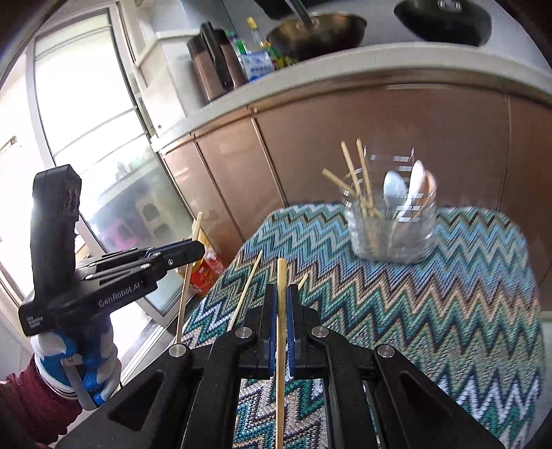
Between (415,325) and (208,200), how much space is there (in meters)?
0.77

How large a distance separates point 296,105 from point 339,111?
9.5 cm

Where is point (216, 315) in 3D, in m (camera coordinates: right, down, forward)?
(-0.118, 0.146, 0.358)

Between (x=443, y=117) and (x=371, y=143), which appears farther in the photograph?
(x=371, y=143)

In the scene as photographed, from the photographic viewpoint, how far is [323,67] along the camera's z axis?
30.2 centimetres

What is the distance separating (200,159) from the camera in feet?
2.15

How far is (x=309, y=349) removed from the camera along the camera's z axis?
72 mm

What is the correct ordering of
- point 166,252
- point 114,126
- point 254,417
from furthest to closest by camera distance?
point 114,126 → point 254,417 → point 166,252

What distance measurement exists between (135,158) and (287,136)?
87.1cm

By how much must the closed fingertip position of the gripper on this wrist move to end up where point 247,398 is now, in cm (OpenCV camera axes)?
(-4.5, 17.8, 8.8)

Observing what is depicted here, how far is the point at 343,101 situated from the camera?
0.34 metres

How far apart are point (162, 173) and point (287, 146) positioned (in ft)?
2.78

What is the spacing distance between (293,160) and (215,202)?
39.6 centimetres

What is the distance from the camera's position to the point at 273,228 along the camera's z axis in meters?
0.51

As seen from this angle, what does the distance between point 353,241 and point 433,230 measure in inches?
5.34

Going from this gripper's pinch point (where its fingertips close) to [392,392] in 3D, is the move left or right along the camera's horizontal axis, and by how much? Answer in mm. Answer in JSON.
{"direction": "right", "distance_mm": 33}

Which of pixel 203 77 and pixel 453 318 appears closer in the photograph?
pixel 453 318

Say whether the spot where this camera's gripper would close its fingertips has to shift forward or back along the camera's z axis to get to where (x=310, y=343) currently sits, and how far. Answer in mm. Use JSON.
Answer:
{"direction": "back", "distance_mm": 54}

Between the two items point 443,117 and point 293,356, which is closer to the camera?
point 293,356

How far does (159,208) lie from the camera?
40.58 inches

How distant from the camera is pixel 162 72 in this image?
459mm

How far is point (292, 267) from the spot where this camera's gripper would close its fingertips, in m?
0.26

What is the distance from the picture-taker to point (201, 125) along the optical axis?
549mm

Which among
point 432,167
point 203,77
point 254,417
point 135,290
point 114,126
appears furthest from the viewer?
point 114,126

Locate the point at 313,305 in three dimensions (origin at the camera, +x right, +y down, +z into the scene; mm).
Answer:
(49, 107, 311)

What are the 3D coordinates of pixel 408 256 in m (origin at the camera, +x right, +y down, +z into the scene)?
(0.201, 0.034, 0.291)

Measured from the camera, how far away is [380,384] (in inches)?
2.05
